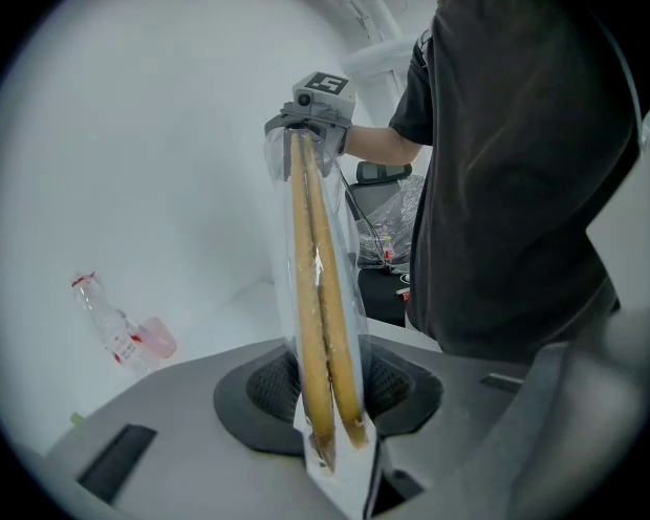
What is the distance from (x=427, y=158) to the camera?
43.40 inches

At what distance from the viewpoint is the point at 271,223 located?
1.865ft

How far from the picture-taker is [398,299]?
0.740m

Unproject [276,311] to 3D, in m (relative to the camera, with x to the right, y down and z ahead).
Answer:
(-0.127, 0.136, 0.395)

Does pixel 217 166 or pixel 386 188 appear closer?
pixel 217 166

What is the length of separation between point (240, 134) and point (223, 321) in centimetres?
58.8

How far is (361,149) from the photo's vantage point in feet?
0.886

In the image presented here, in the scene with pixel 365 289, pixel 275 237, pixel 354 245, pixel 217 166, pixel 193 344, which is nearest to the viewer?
pixel 193 344

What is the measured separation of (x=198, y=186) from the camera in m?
0.351

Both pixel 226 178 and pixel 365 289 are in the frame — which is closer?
pixel 226 178

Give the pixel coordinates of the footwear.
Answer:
(323,304)

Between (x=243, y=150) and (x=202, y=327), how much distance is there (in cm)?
56.7

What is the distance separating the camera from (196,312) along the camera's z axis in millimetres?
388

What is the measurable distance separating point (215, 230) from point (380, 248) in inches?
33.50

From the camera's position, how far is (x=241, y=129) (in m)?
0.405

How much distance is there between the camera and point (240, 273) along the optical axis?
1.631 feet

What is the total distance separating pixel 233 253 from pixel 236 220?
105 mm

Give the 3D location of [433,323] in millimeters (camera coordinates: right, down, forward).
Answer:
(170, 100, 212)
